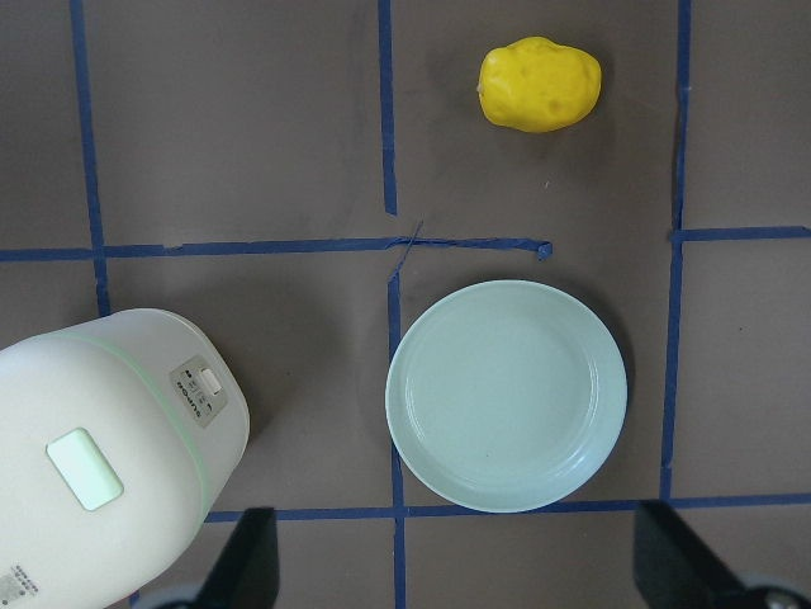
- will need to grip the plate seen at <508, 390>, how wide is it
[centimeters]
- Somewhere near 20.0 centimeters.
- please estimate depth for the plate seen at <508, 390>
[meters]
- I'd estimate 0.503 meters.
